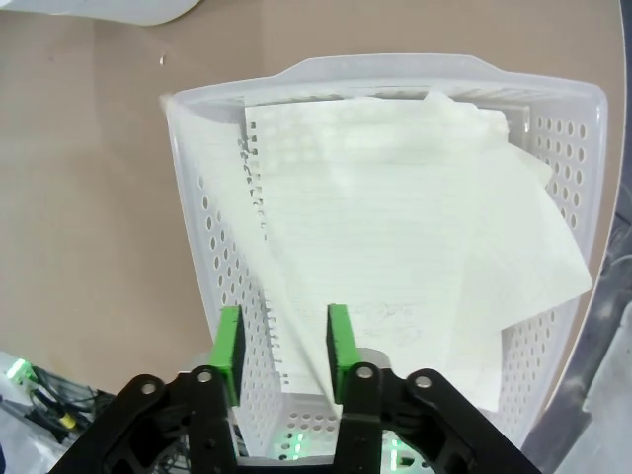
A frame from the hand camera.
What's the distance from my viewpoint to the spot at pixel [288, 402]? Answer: 31.3 centimeters
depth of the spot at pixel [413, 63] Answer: 13.3 centimeters
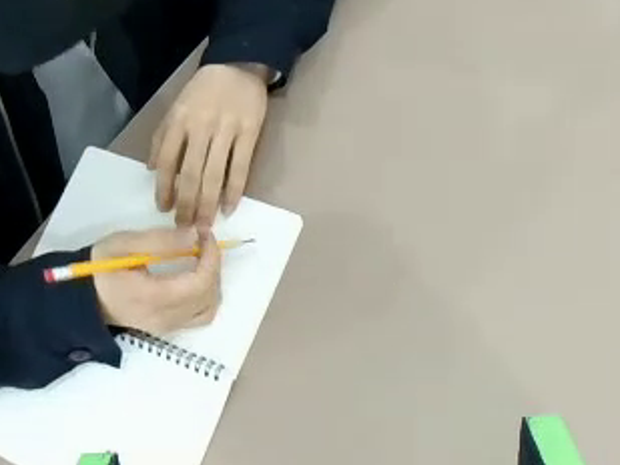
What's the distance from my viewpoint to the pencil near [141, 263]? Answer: 51.7 centimeters
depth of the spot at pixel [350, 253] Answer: 56.7 centimeters
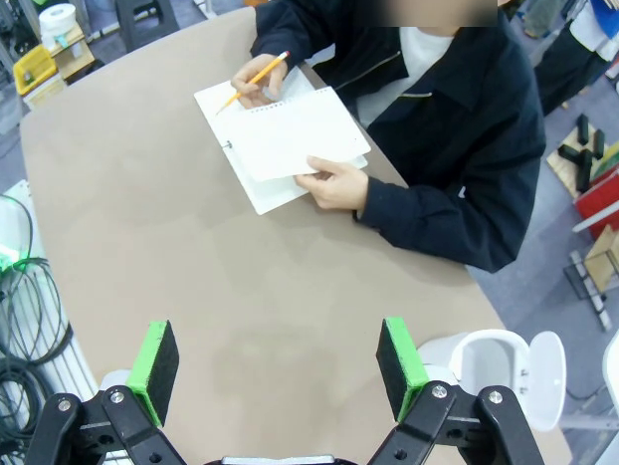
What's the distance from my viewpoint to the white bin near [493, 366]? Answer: 43.8 centimeters
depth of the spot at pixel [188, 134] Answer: 59.6 centimeters
